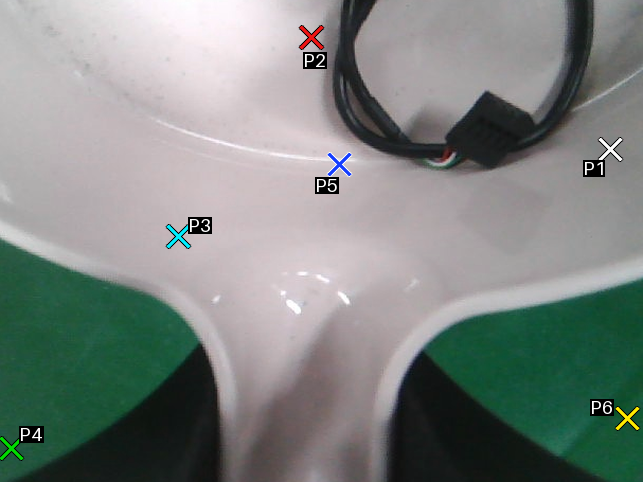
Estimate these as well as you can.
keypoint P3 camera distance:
125 mm
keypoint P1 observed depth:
125 mm
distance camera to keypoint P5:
159 mm
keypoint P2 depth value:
147 mm
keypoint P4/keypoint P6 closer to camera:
Keypoint P6
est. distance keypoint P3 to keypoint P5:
57 mm
